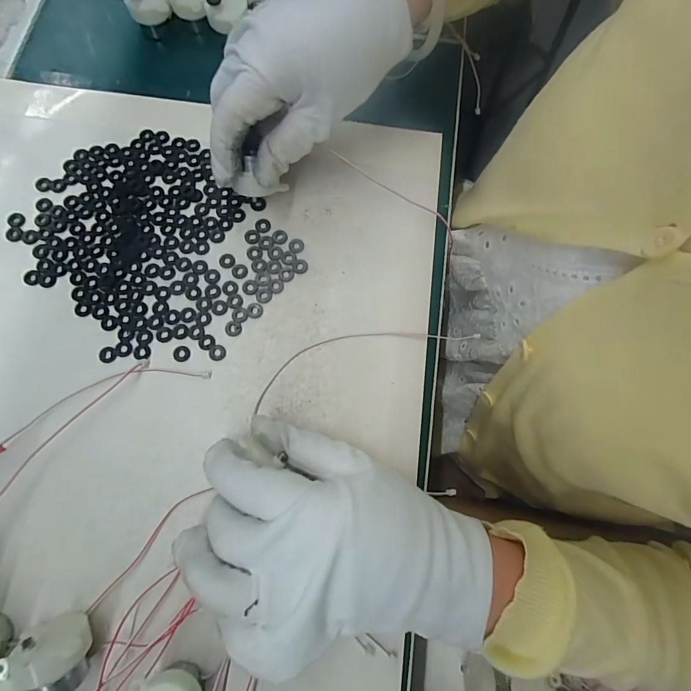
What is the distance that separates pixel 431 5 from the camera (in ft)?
0.751

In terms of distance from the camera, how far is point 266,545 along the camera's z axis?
17.5 centimetres

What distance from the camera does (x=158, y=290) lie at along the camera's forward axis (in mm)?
261

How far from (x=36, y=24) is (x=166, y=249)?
0.231m

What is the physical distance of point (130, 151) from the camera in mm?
286

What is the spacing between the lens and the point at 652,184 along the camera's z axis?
0.160 metres

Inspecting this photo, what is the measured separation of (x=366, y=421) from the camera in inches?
9.50

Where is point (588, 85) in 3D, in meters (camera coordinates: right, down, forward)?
(0.114, -0.121, 0.182)

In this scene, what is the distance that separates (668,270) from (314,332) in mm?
182

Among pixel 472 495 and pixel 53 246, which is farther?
pixel 472 495

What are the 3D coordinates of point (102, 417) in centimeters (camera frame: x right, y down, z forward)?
(-14.9, 4.4, 23.9)

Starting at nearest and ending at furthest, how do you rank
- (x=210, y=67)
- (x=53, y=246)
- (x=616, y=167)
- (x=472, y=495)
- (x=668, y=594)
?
(x=616, y=167)
(x=668, y=594)
(x=53, y=246)
(x=210, y=67)
(x=472, y=495)

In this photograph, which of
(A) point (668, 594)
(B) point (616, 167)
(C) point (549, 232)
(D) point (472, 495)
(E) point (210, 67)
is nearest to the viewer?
(B) point (616, 167)

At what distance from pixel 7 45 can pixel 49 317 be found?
23.4 cm

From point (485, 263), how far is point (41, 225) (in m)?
0.304

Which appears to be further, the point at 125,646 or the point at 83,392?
the point at 83,392

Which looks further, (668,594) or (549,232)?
(668,594)

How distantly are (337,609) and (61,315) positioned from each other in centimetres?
24.2

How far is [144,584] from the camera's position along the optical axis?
0.213m

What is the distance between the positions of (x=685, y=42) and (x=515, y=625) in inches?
10.10

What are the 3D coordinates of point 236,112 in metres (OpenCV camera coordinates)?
(-0.061, -0.132, 0.220)

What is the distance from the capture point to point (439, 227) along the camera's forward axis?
0.906 feet

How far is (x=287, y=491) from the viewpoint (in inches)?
7.25
